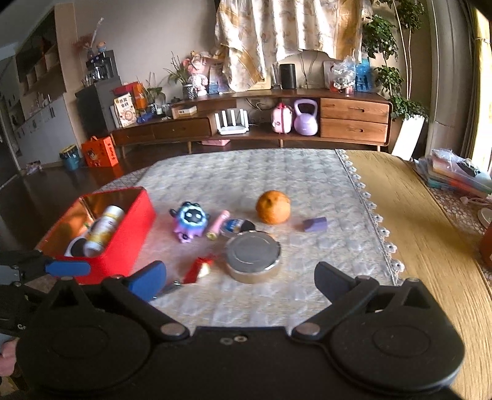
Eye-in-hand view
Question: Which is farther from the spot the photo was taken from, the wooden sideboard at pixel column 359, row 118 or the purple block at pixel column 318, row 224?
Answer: wooden sideboard

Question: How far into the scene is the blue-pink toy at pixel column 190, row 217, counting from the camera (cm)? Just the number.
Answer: 33

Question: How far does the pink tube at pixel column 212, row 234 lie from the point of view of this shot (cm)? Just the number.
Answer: 34

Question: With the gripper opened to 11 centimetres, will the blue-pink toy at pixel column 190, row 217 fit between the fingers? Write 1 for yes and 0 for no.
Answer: 1

